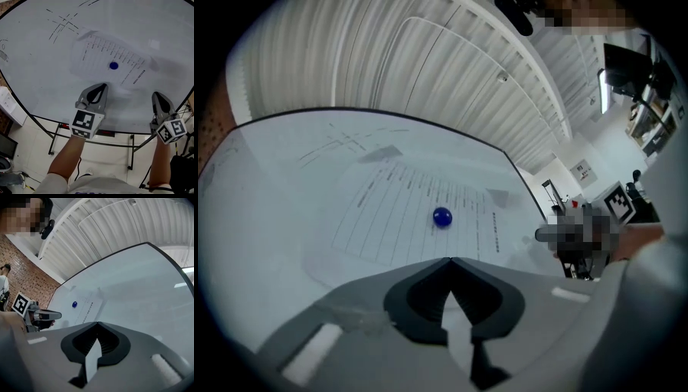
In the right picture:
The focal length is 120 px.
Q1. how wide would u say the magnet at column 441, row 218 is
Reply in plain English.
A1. The magnet at column 441, row 218 measures 2.8 cm across.

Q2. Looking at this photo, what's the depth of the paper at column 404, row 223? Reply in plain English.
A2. The paper at column 404, row 223 is at a depth of 13.9 cm.

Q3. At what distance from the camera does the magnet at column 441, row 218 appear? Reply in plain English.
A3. The magnet at column 441, row 218 sits 16.0 cm from the camera.

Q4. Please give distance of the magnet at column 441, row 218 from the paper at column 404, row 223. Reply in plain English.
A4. A straight line from the magnet at column 441, row 218 to the paper at column 404, row 223 would be 5.1 cm long.

